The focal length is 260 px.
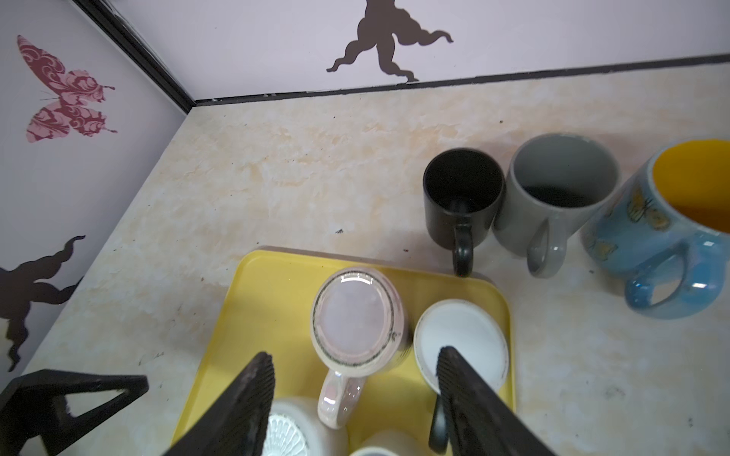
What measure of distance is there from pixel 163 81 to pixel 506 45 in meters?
0.795

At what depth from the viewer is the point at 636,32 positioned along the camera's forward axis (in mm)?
374

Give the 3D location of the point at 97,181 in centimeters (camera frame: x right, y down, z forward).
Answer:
(-58.6, -7.4, 58.1)

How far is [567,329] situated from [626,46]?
419mm

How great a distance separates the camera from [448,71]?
0.488 m

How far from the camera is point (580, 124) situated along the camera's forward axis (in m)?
0.360

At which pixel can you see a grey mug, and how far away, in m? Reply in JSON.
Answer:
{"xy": [561, 178], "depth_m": 0.268}

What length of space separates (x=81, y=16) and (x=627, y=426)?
3.412 ft

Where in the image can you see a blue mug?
(671, 220)

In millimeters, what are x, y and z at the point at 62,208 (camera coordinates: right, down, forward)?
(-613, -15, 536)

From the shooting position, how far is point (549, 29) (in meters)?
0.400

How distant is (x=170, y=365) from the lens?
14.92 inches

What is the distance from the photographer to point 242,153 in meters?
0.553

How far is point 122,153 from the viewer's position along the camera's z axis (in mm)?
620

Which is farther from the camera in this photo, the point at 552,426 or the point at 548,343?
the point at 548,343

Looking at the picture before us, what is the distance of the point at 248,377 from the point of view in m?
0.078

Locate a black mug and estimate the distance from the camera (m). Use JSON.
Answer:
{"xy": [462, 189], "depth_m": 0.332}

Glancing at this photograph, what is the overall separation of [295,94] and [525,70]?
1.544ft

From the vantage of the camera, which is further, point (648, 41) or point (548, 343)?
point (648, 41)

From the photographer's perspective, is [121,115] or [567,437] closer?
[567,437]
